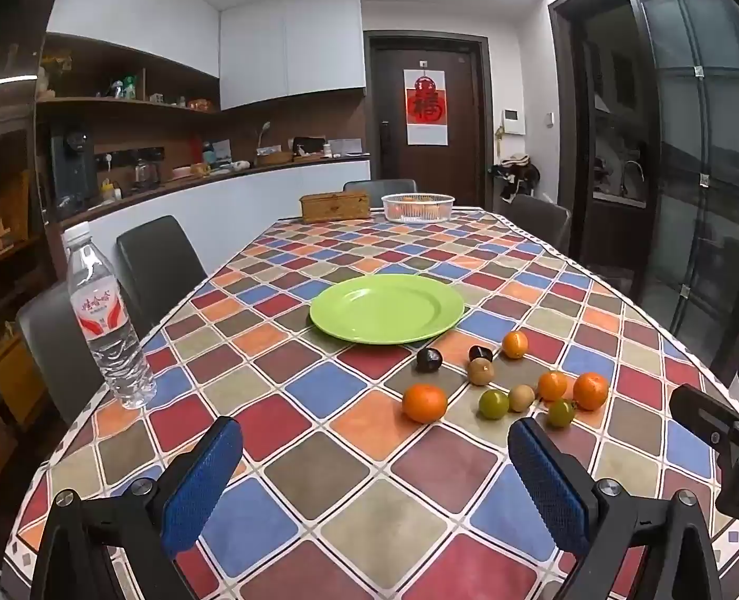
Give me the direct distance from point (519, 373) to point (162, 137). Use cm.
approx. 228 cm

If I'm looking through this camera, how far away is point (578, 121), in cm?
approx. 153 cm

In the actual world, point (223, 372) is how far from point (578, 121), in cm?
approx. 230 cm

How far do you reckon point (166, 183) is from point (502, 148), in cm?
approx. 236 cm

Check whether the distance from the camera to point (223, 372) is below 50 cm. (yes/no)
yes

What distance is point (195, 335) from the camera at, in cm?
approx. 45 cm

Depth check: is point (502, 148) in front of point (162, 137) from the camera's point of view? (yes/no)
no

